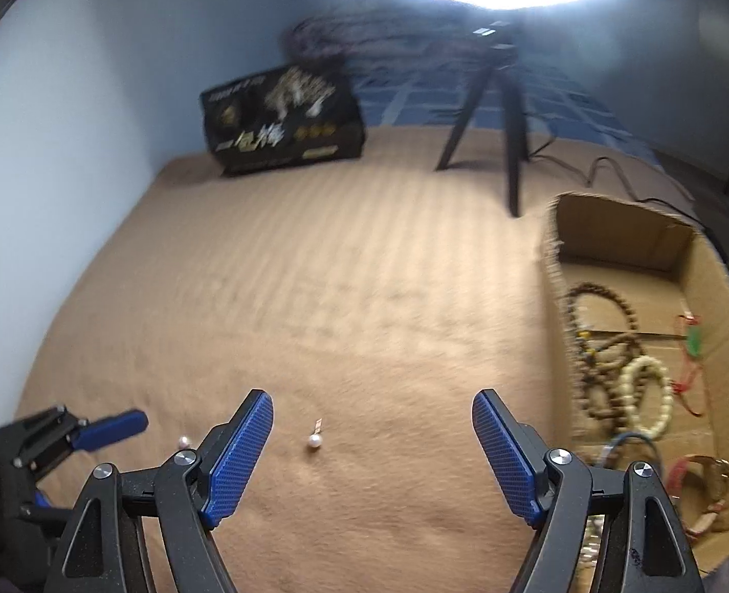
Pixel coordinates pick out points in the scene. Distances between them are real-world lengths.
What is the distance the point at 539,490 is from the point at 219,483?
0.271ft

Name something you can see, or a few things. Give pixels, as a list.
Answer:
- cardboard box (697,256)
- cable (624,182)
- red watch (702,481)

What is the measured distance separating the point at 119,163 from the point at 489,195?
0.657m

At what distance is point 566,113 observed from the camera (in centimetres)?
50.5

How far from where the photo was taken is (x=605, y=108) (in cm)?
54.7

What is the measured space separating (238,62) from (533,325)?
97.1 cm

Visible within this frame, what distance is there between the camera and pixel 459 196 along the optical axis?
1.049ft

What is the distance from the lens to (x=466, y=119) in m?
0.303

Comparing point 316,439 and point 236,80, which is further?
point 236,80

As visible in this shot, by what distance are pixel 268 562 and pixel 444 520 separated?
11.1 cm

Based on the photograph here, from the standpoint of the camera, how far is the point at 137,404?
0.221 meters

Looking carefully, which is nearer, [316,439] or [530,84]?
[316,439]

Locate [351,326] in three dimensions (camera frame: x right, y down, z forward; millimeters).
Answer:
(-10, 22, 235)

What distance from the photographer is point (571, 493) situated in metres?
0.052

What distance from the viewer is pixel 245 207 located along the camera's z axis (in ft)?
1.257

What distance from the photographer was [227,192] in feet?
1.388

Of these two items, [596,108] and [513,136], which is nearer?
[513,136]

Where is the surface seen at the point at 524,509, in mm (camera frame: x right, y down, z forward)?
(40, 53, 59)
